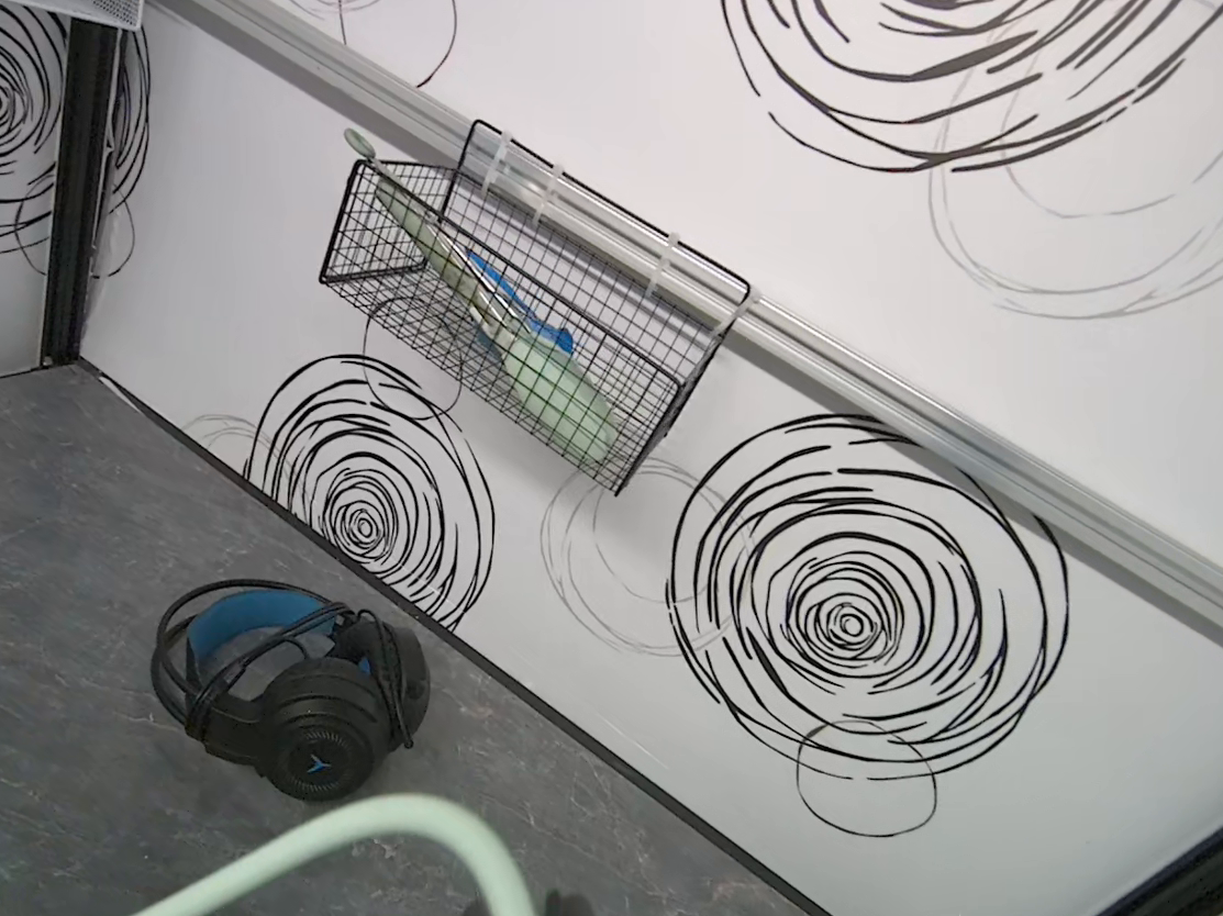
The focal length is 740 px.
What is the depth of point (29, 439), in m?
0.735
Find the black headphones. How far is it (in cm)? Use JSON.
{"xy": [343, 707], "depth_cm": 52.9}
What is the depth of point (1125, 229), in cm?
48.7
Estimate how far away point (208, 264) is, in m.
0.816
